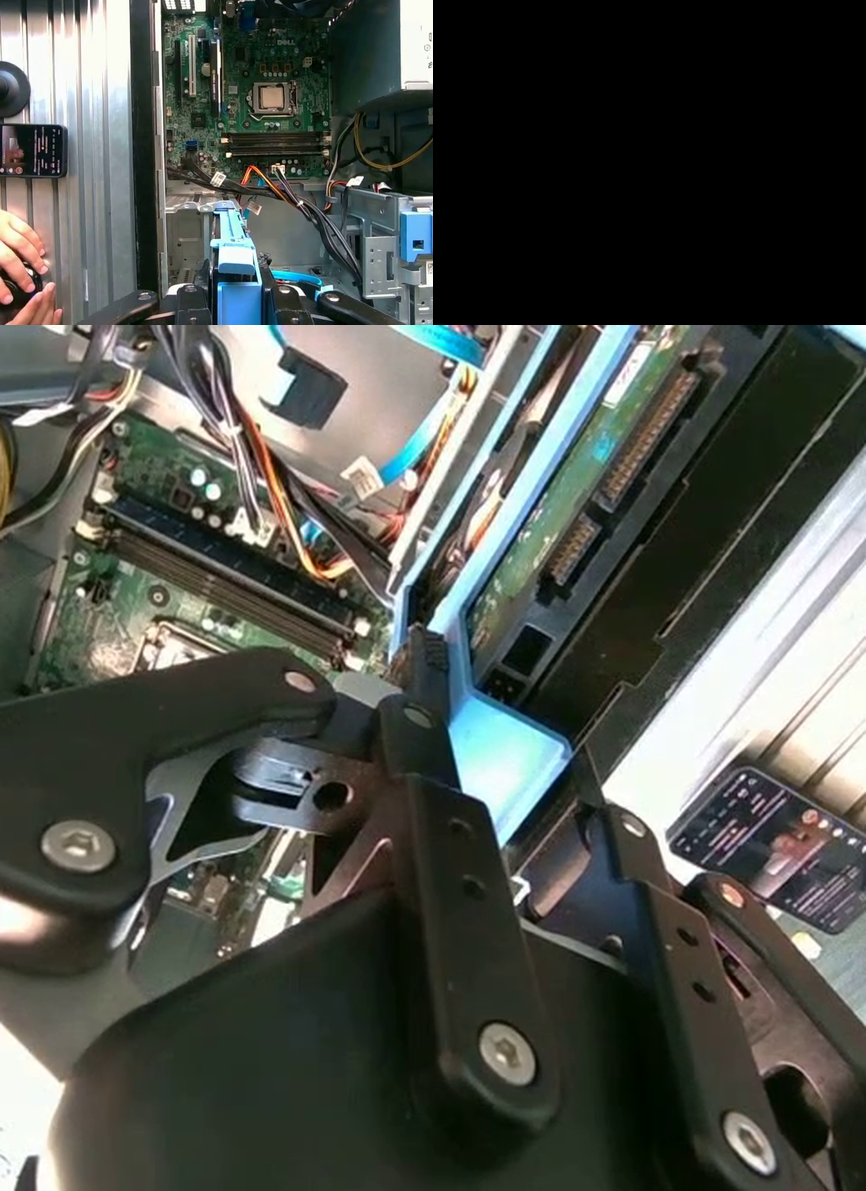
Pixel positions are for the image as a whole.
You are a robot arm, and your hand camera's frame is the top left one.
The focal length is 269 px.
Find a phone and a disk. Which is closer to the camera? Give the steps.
Phone: pixel (34, 149), depth ≈ 39.4 cm
Disk: pixel (237, 264), depth ≈ 11.8 cm
Depths: 11.8 < 39.4
Closer: disk
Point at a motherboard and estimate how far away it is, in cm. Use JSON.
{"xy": [257, 87], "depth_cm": 39.5}
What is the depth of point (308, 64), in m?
0.39
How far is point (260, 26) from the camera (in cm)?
39.5
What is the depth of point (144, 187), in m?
0.24
